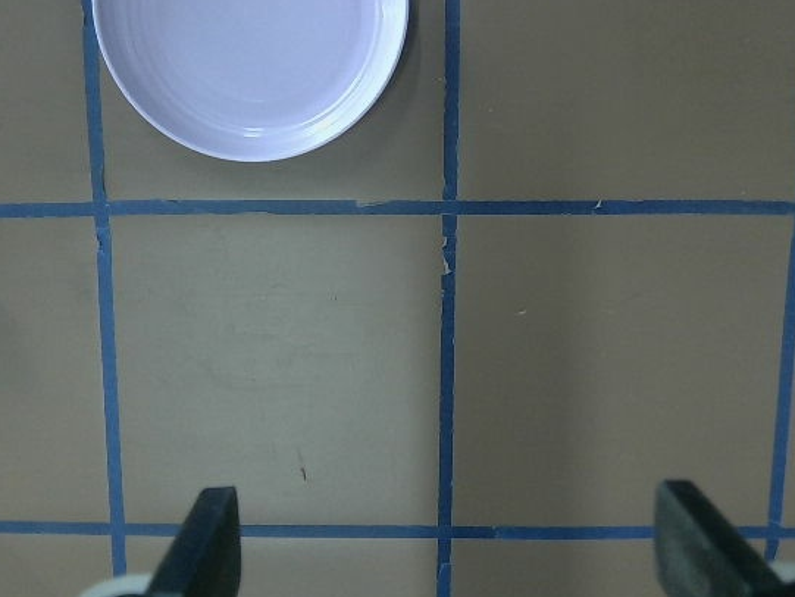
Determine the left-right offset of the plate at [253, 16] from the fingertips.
0.105 metres to the left
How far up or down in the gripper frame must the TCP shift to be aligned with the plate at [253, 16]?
0.182 metres up
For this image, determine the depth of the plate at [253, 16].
0.452 metres
